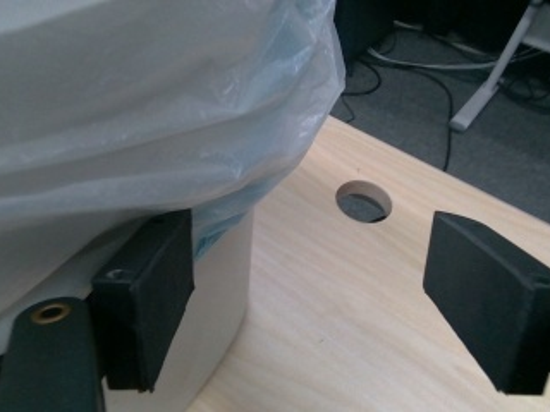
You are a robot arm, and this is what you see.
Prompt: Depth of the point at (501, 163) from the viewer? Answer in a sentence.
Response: Relative to the camera, the point at (501, 163) sits at a depth of 139.5 centimetres.

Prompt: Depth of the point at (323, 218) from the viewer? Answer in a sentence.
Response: Relative to the camera, the point at (323, 218) sits at a depth of 31.4 centimetres.

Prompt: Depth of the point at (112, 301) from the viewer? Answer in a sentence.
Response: Relative to the camera, the point at (112, 301) sits at a depth of 6.5 centimetres.

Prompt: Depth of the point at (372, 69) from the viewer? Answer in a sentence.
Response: Relative to the camera, the point at (372, 69) sits at a depth of 177.7 centimetres.

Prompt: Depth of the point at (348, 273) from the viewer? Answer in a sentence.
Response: Relative to the camera, the point at (348, 273) sits at a depth of 28.1 centimetres.

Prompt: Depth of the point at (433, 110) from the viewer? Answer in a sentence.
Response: Relative to the camera, the point at (433, 110) sits at a depth of 159.3 centimetres.

